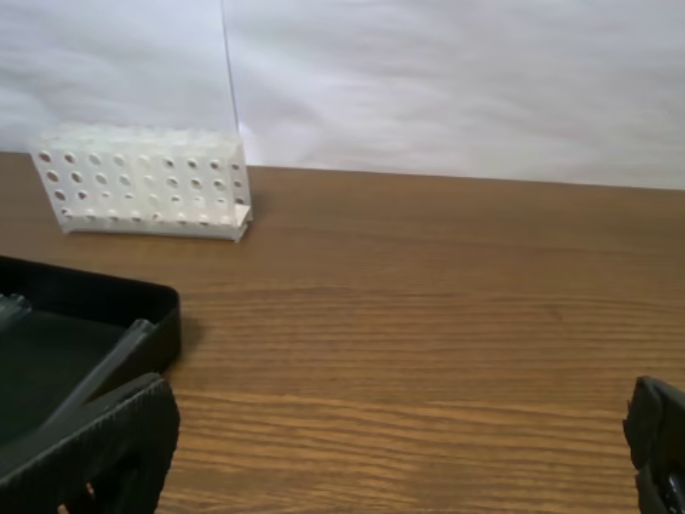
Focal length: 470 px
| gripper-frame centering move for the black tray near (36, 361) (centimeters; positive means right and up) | (-25, -14) |
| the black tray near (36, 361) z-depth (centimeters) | 32 |
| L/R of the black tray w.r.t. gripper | left |
